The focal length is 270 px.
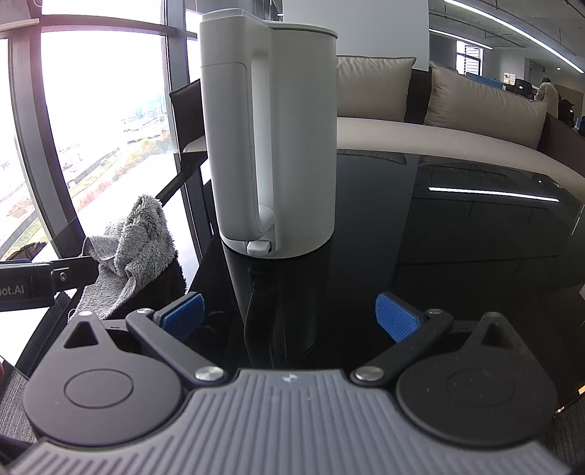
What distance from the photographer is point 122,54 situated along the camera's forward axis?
1259 millimetres

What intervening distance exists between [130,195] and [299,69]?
431 millimetres

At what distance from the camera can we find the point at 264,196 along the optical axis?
27.2cm

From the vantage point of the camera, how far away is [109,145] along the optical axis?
1326mm

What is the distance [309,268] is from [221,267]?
0.096m

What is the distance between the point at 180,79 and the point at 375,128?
1829mm

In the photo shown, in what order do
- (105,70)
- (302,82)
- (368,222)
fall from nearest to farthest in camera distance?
(302,82) → (368,222) → (105,70)

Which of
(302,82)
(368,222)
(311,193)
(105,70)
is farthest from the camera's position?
(105,70)

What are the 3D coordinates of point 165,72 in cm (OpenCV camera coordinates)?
(-109.4, -138.1, 184.7)

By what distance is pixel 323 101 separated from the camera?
0.758ft

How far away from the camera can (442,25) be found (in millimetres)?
4096

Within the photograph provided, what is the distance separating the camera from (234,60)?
0.161 meters

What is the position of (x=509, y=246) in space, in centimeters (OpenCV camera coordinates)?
(30.8, 1.9, 29.1)

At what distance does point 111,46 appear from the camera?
1.122 m

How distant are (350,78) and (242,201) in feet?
4.225

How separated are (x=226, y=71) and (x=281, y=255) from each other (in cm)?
19.4

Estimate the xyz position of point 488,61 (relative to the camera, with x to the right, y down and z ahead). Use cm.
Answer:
(480.9, -417.8, 429.4)

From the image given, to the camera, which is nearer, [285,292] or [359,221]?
[285,292]

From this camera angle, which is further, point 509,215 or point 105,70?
point 105,70

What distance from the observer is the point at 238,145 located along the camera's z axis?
0.651ft

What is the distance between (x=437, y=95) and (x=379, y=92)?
313mm

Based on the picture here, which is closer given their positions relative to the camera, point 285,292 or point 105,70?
point 285,292

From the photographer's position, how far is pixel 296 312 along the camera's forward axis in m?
0.232
